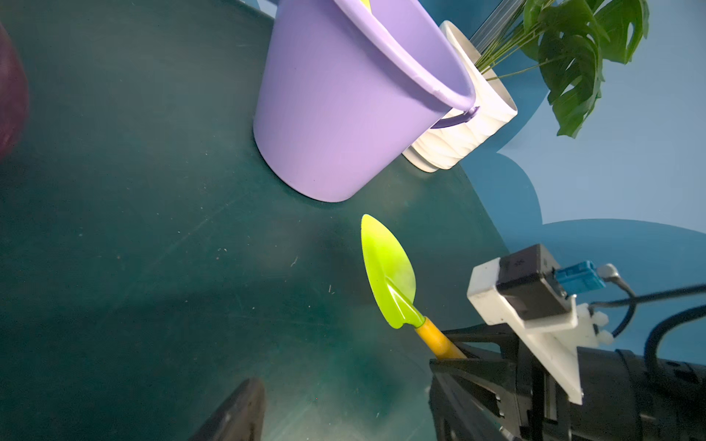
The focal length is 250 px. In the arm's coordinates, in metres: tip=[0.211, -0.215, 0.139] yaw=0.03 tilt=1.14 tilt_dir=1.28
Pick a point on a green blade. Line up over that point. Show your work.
Green blade: at (388, 267)
Spot straight below the gripper: (253, 390)
Gap right in the picture ≈ 0.080 m
Gap up in the picture ≈ 0.088 m
Picture right, in the arm's axes = (cos(yaw), sin(yaw)) = (cos(0.03), sin(0.03)) = (1.000, 0.030)
Picture up, in the arm's axes = (-sin(yaw), cos(yaw)) = (-0.030, 1.000)
Move = gap right * picture right + gap up * picture up = 0.080 * (1.000, 0.030) + 0.088 * (-0.030, 1.000) = (0.077, 0.090) m
Target = tip + move = (0.211, -0.215) + (0.077, 0.090) = (0.288, -0.125) m
Length of the move = sqrt(0.077^2 + 0.090^2) = 0.118 m
Lined up already (within 0.02 m)? 0.118 >= 0.02, so no
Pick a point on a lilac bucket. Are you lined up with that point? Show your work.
Lilac bucket: at (364, 78)
Spot straight below the gripper: (253, 390)
Gap right in the picture ≈ 0.000 m
Gap up in the picture ≈ 0.175 m
Picture right, in the arm's axes = (cos(yaw), sin(yaw)) = (cos(0.03), sin(0.03)) = (1.000, 0.030)
Picture up, in the arm's axes = (-sin(yaw), cos(yaw)) = (-0.030, 1.000)
Move = gap right * picture right + gap up * picture up = 0.000 * (1.000, 0.030) + 0.175 * (-0.030, 1.000) = (-0.005, 0.175) m
Target = tip + move = (0.211, -0.215) + (-0.005, 0.175) = (0.206, -0.040) m
Length of the move = sqrt((-0.005)^2 + 0.175^2) = 0.175 m
Lined up (within 0.02 m)? 0.175 >= 0.02, so no
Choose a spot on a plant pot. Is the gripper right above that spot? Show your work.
Plant pot: at (442, 146)
Spot straight below the gripper: (253, 390)
Gap right in the picture ≈ 0.251 m
Gap up in the picture ≈ 0.366 m
Picture right, in the arm's axes = (cos(yaw), sin(yaw)) = (cos(0.03), sin(0.03)) = (1.000, 0.030)
Picture up, in the arm's axes = (-sin(yaw), cos(yaw)) = (-0.030, 1.000)
Move = gap right * picture right + gap up * picture up = 0.251 * (1.000, 0.030) + 0.366 * (-0.030, 1.000) = (0.240, 0.374) m
Target = tip + move = (0.211, -0.215) + (0.240, 0.374) = (0.451, 0.159) m
Length of the move = sqrt(0.240^2 + 0.374^2) = 0.444 m
Lined up (within 0.02 m)? 0.444 >= 0.02, so no
